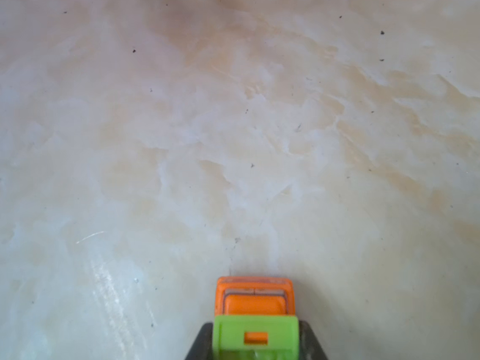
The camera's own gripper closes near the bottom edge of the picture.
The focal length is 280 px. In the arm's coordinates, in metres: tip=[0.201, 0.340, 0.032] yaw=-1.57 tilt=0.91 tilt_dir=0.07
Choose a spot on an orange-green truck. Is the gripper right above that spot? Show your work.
Orange-green truck: at (254, 298)
Where the gripper would land: (253, 339)
Error right in the picture ≈ 0.001 m
Error up in the picture ≈ 0.012 m
Picture right, in the arm's axes = (cos(yaw), sin(yaw)) = (cos(-1.57), sin(-1.57)) = (0.001, -1.000)
Picture up, in the arm's axes = (-sin(yaw), cos(yaw)) = (1.000, 0.001)
Move = error right × picture right + error up × picture up = 0.001 × (0.001, -1.000) + 0.012 × (1.000, 0.001) = (0.012, -0.001) m
Target = tip + move = (0.201, 0.340) + (0.012, -0.001) = (0.213, 0.339) m
Distance to move = √(0.012² + (-0.001)²) = 0.012 m
Lined up (within 0.02 m)? 0.012 < 0.02, so yes
